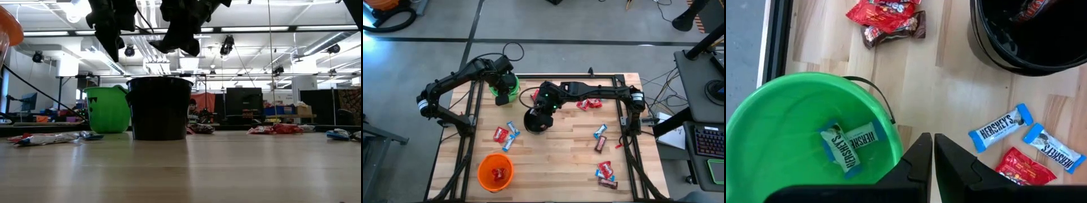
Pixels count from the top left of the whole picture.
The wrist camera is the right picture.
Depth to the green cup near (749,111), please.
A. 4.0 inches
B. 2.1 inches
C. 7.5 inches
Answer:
C
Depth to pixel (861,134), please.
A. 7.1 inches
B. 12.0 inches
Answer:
B
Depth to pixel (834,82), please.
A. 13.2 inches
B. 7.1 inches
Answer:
B
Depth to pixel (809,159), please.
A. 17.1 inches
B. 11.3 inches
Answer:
B
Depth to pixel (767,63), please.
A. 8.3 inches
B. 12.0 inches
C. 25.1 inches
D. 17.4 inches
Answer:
B
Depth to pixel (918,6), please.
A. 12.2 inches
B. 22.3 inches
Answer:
A
